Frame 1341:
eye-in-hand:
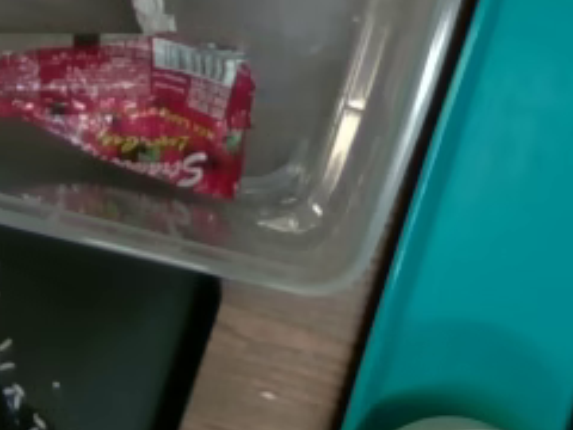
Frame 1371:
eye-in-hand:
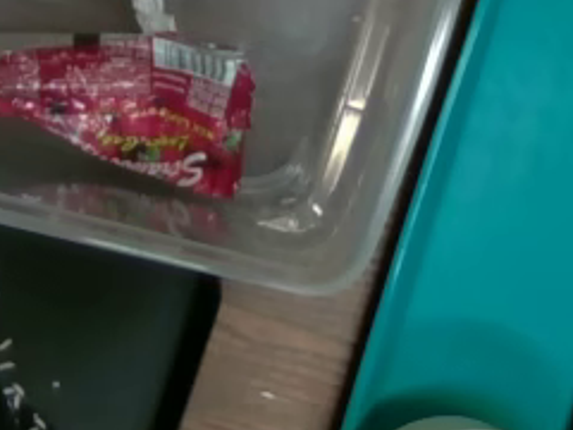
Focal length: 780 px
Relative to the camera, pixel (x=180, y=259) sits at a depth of 0.26 meters.
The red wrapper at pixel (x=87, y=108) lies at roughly 0.32 meters from the camera.
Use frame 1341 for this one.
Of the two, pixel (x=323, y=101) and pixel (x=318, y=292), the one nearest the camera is pixel (x=318, y=292).
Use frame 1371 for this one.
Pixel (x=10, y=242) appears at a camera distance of 0.35 meters.
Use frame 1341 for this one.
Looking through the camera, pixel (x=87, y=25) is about 0.34 meters away.
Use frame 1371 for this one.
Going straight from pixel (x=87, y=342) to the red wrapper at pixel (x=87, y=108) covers 0.11 meters.
